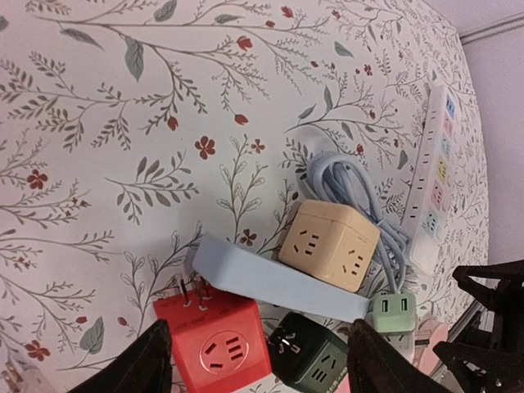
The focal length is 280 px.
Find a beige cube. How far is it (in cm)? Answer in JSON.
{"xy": [332, 242], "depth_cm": 19.1}
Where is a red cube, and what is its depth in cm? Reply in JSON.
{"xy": [217, 345], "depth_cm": 14.7}
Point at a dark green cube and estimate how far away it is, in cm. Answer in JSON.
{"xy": [315, 356], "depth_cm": 18.7}
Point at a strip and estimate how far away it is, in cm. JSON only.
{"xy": [278, 279], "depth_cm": 16.9}
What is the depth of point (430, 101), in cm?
37.0
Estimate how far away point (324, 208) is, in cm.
20.8
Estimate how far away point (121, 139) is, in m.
0.179
